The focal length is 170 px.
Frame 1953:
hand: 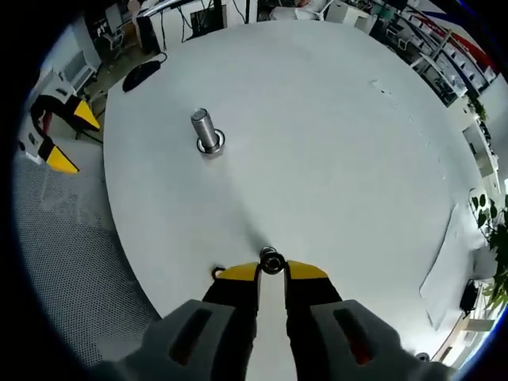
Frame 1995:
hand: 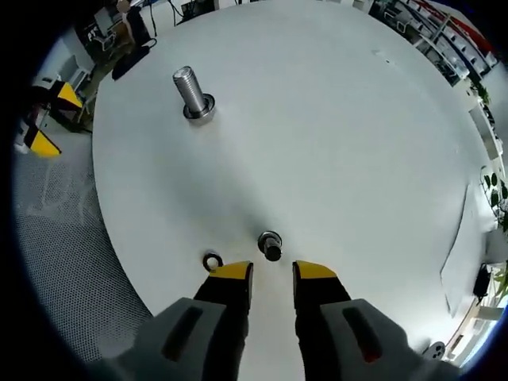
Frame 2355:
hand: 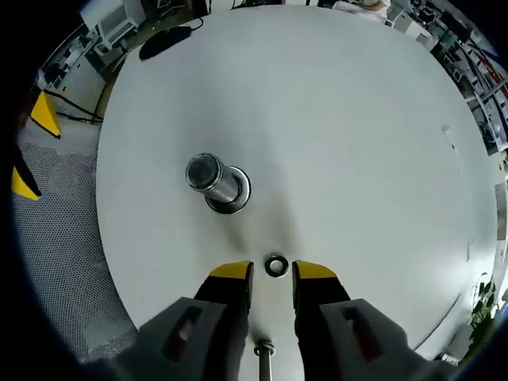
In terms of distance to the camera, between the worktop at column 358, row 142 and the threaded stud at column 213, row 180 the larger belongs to the worktop.
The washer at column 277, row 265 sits 12.8cm from the camera.
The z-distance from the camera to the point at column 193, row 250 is 12.8cm.
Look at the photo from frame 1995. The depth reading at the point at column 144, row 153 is 15.6cm.
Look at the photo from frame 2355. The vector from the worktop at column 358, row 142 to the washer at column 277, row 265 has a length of 14.2cm.
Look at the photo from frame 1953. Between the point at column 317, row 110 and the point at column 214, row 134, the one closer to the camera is the point at column 214, row 134.
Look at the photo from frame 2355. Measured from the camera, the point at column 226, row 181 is 8.5cm away.
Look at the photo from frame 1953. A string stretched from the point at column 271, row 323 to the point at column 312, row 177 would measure 18.7cm.
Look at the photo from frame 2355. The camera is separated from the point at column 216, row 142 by 14.7cm.
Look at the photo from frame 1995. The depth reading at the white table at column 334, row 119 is 17.0cm.
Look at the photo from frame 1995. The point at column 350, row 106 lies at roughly 17.7cm from the camera.
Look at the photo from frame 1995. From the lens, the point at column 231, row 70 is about 18.6cm away.
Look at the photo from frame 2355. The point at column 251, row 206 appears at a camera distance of 13.7cm.
